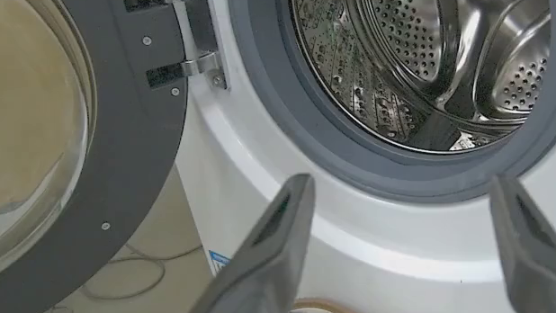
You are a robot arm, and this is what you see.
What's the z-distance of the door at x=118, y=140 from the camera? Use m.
Around 0.478 meters

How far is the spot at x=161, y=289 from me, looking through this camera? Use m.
Around 0.876 meters

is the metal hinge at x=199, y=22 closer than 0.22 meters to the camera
No

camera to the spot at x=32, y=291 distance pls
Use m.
Around 0.480 meters

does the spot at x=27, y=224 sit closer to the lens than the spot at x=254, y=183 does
Yes

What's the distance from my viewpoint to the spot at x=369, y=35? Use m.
Around 0.789 meters

